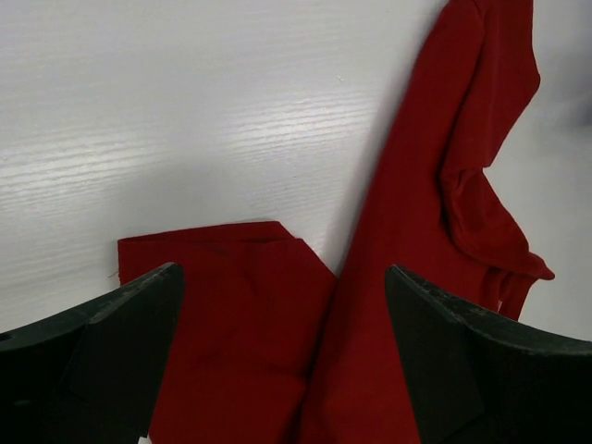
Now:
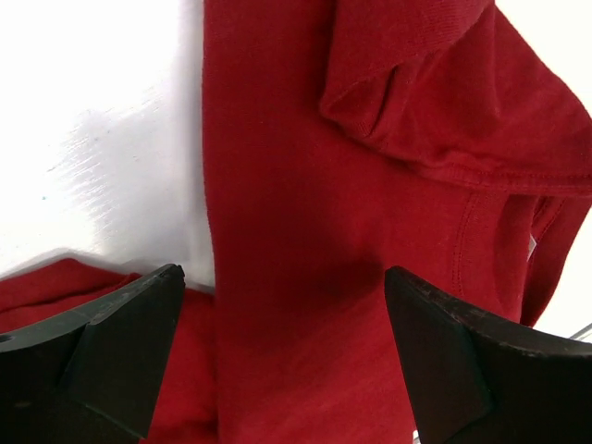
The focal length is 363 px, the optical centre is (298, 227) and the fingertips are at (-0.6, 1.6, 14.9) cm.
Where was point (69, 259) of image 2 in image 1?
[277, 222]
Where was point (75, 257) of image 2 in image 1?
[280, 222]
